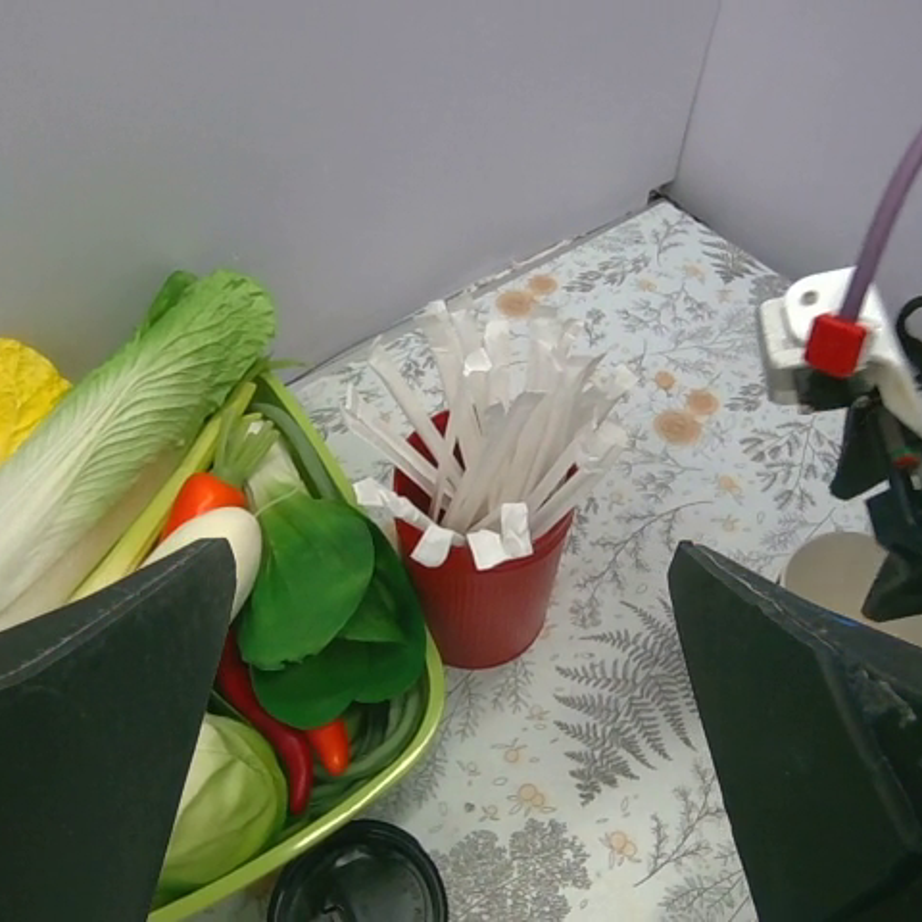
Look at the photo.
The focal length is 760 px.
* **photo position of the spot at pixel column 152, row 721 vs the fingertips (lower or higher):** lower
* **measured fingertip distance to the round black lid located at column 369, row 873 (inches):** 13.2
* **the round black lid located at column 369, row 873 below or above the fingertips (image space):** below
